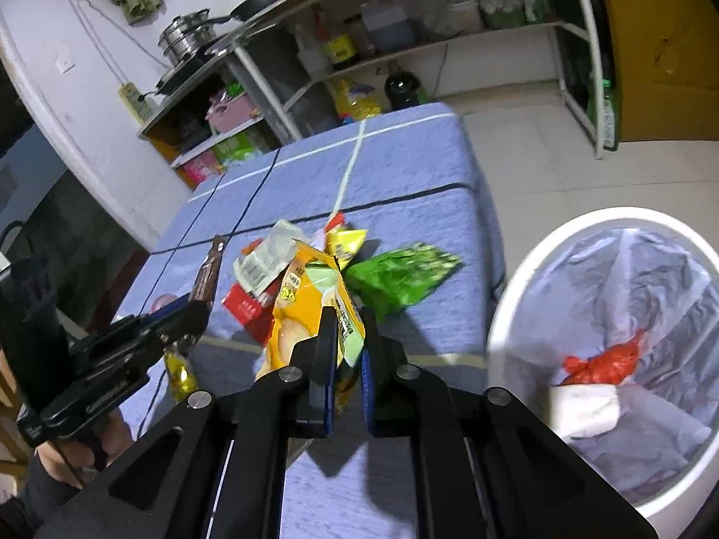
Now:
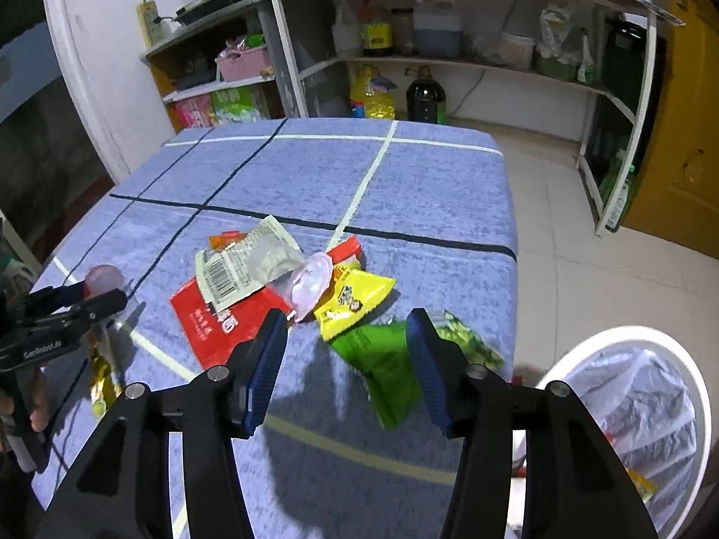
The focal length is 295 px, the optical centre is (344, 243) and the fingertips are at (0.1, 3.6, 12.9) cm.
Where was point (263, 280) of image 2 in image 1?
[284, 262]
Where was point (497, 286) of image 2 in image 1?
[455, 212]
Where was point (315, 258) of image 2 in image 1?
[316, 235]
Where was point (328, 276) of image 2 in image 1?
[325, 243]
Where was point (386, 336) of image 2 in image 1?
[368, 266]
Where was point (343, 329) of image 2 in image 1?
[341, 272]
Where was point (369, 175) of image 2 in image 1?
[349, 168]
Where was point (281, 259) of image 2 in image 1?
[293, 244]
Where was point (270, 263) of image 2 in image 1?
[286, 249]
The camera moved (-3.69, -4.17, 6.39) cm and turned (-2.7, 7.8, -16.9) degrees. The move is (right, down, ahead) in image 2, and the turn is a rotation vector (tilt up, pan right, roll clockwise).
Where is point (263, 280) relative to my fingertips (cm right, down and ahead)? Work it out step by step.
Same point in image 1: (284, 262)
Lens distortion: small
Corrected for the turn = (284, 262) rotated by (2.7, -7.8, 16.9) degrees = (240, 224)
Disparity in y = 224 − 280 = -56 px
Pixels from centre = 224 − 243 = -19 px
Depth = (focal length × move down − pixels from centre × move ahead) ÷ disparity = (295 × (-4.17) − (-19) × 6.39) ÷ (-56) = (-1230.15 − (-121.41)) ÷ (-56) = -1108.74 ÷ (-56) = 19.8 cm
Right of the camera ≈ -5.6 cm
Down from the camera ≈ 2.6 cm
Offset = (right, down, depth) − fingertips = (-5.6, 2.6, 19.8) − (0.1, 3.6, 12.9) = (-5.7, -1.0, 6.9) cm
Between the fingers? no
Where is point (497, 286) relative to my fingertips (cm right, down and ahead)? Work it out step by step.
Same point in image 1: (455, 212)
Lens distortion: too large to triangulate
Depth ≈ 17.4 cm
Right of the camera ≈ 10.1 cm
Down from the camera ≈ 2.9 cm
Offset = (right, down, depth) − fingertips = (10.1, 2.9, 17.4) − (0.1, 3.6, 12.9) = (10.0, -0.7, 4.5) cm
Between the fingers? no
